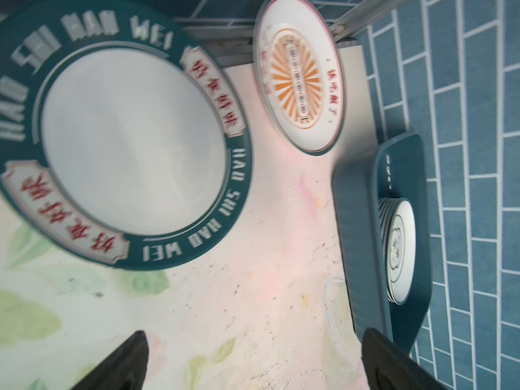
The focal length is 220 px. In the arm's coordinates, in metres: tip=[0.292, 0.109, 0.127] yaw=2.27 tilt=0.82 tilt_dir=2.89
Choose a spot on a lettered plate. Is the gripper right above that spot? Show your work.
Lettered plate: at (98, 88)
Going straight down, the gripper lands at: (157, 275)
Gap right in the image ~ -0.040 m
Gap up in the image ~ 0.131 m
Image right, in the arm's axes = (cos(yaw), sin(yaw)) = (cos(2.27), sin(2.27)) = (-0.644, 0.765)
Image up, in the arm's axes = (-sin(yaw), cos(yaw)) = (-0.765, -0.644)
Move = gap right * image right + gap up * image up = -0.040 * (-0.644, 0.765) + 0.131 * (-0.765, -0.644) = (-0.074, -0.115) m
New position = tip + move = (0.292, 0.109) + (-0.074, -0.115) = (0.218, -0.006) m
Length of the move = sqrt((-0.074)**2 + (-0.115)**2) = 0.137 m
Lined up (within 0.02 m)? 0.137 >= 0.02, so no
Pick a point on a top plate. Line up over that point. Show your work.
Top plate: at (298, 67)
Going straight down, the gripper lands at: (157, 275)
Gap right in the image ~ 0.172 m
Gap up in the image ~ 0.223 m
Image right, in the arm's axes = (cos(yaw), sin(yaw)) = (cos(2.27), sin(2.27)) = (-0.644, 0.765)
Image up, in the arm's axes = (-sin(yaw), cos(yaw)) = (-0.765, -0.644)
Move = gap right * image right + gap up * image up = 0.172 * (-0.644, 0.765) + 0.223 * (-0.765, -0.644) = (-0.281, -0.012) m
New position = tip + move = (0.292, 0.109) + (-0.281, -0.012) = (0.011, 0.097) m
Length of the move = sqrt((-0.281)**2 + (-0.012)**2) = 0.281 m
Lined up to begin with (within 0.02 m)? 0.281 >= 0.02, so no
